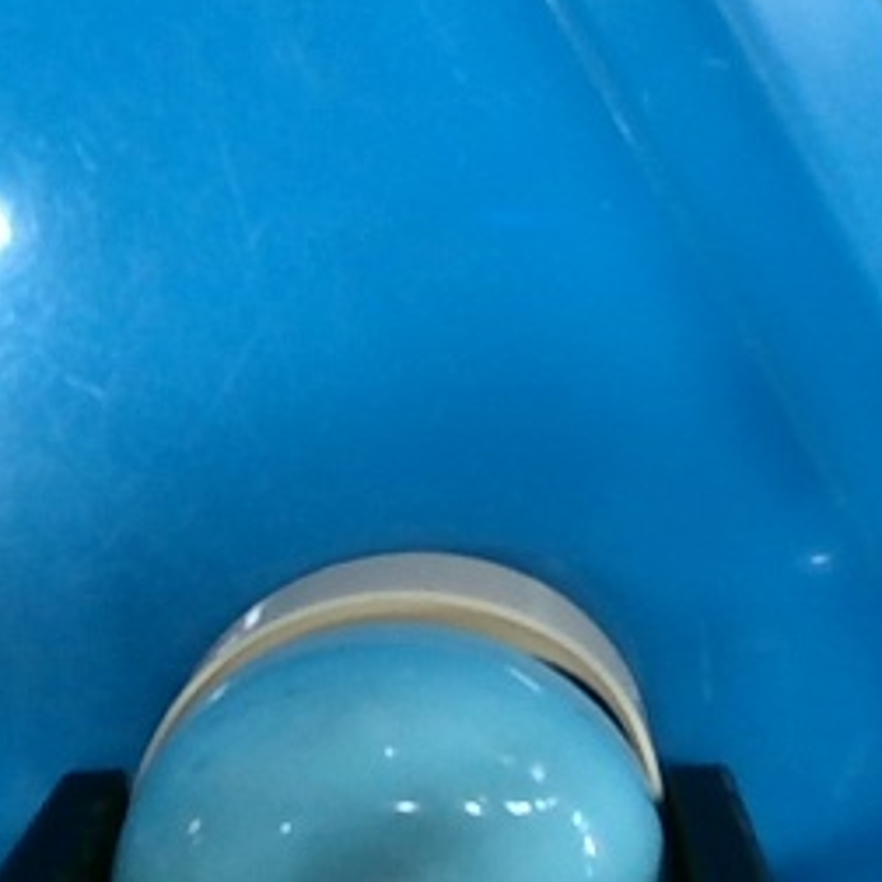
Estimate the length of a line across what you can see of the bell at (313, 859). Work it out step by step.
True size: about 5.3 cm
Edges: (117, 859), (663, 859)
Size in the image = 663 - 117 = 546 px
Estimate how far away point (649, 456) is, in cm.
15.5
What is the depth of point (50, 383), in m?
0.16
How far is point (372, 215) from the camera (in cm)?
15.3
